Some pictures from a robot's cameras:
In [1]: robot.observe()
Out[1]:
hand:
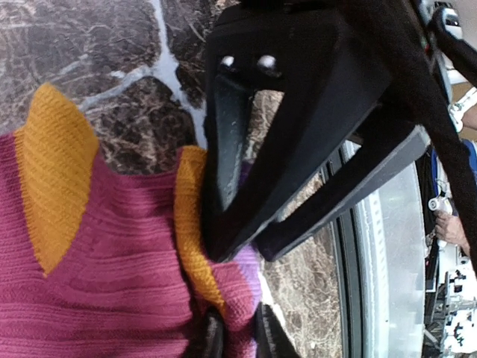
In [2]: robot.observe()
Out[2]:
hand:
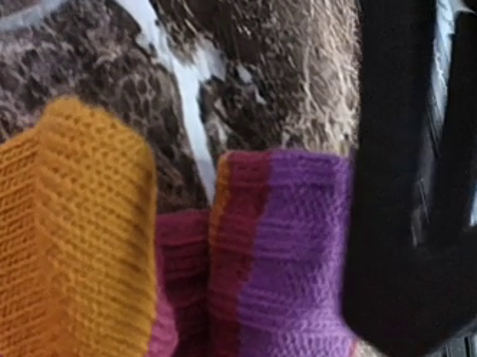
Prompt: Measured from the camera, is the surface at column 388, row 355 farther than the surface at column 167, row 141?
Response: no

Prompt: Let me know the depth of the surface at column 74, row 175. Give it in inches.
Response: 2.5in

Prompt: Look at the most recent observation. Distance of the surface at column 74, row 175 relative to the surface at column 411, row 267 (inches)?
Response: 1.8in

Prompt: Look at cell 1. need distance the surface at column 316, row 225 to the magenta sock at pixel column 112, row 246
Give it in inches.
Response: 2.6in

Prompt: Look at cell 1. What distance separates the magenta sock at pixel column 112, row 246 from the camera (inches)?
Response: 2.8in

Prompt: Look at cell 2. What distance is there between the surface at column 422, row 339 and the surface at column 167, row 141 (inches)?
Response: 2.5in

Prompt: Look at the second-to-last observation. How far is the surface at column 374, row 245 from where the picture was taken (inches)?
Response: 9.0in

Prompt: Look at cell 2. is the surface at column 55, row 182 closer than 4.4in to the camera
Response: yes

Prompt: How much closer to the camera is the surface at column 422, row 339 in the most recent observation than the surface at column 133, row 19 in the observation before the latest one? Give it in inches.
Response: 1.4in

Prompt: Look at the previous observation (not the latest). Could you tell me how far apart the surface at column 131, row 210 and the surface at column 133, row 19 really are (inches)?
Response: 3.4in

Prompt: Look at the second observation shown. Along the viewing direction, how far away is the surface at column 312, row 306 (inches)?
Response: 3.0in

